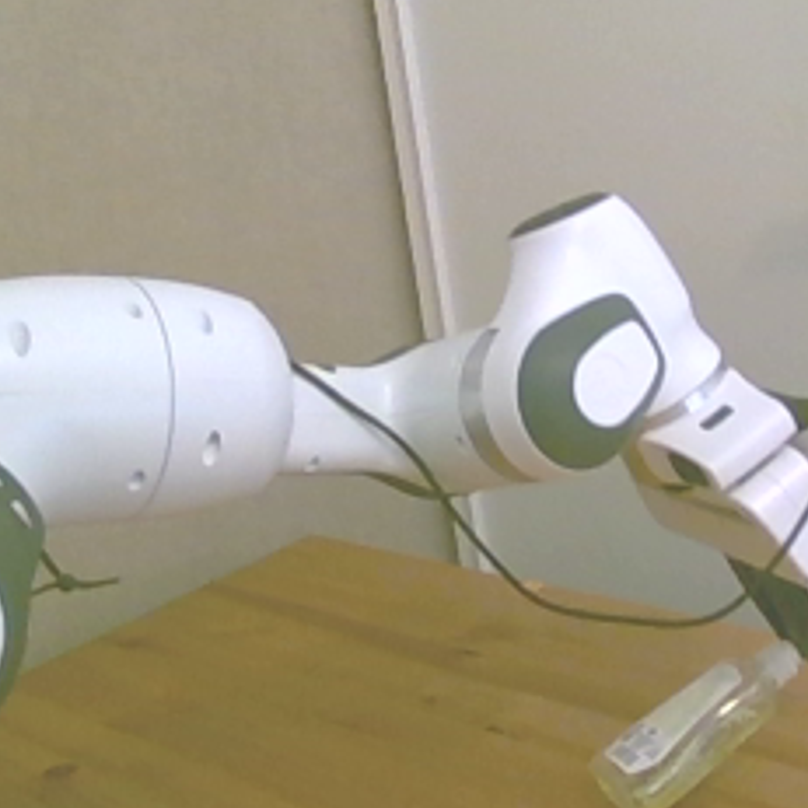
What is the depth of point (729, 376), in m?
0.837
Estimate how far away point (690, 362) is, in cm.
82.0
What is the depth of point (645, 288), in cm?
80.0
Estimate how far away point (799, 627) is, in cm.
89.7
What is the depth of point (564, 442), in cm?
74.0
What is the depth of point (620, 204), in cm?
80.9
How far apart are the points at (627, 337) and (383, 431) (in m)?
0.155
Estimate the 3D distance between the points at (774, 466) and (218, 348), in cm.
35.0
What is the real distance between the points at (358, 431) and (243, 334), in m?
0.193
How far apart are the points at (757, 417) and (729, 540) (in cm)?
10.5
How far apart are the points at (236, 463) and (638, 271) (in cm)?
29.2
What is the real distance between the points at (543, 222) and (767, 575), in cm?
26.9
